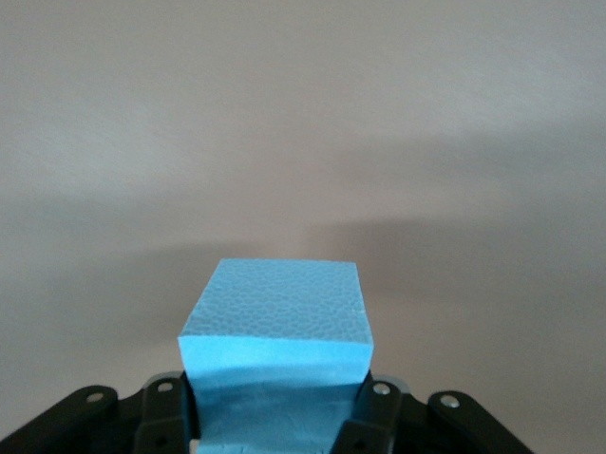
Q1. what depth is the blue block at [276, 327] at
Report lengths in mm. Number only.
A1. 117

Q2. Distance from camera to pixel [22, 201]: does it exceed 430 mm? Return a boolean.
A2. false

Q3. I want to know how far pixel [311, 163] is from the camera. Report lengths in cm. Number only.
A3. 26.3

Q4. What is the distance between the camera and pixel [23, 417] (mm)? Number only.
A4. 300

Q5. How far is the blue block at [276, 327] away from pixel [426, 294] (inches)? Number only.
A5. 7.6

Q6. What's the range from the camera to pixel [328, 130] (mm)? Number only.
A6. 259

